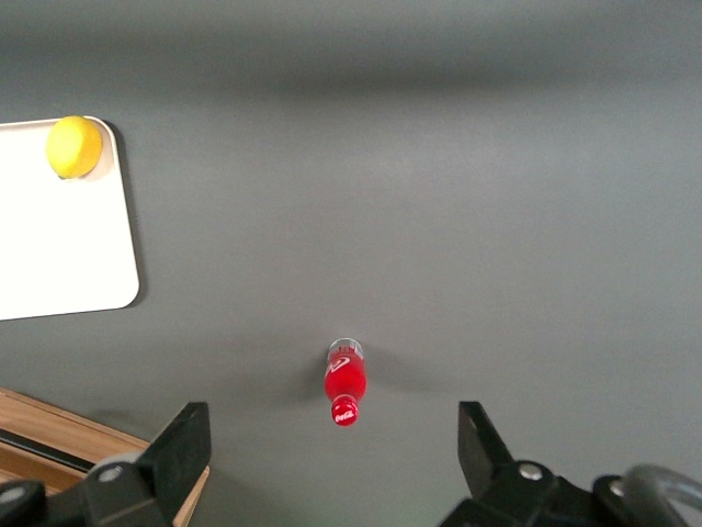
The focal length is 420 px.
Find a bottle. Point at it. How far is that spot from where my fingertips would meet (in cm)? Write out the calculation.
Where the fingertips would meet: at (329, 409), depth ≈ 15.5 cm
Bottle: at (344, 378), depth ≈ 50.0 cm
Forward = object depth - fingertip depth = 50.0 - 15.5 = 34.5 cm
Right of the fingertips ≈ -0.3 cm
Down from the fingertips ≈ 8.2 cm
Distance = √(forward² + right² + down²) = √(34.5² + (-0.3)² + 8.2²) = 35.5 cm
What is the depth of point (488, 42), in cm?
58.3
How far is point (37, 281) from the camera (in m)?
0.60
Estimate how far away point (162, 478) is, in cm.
11.0
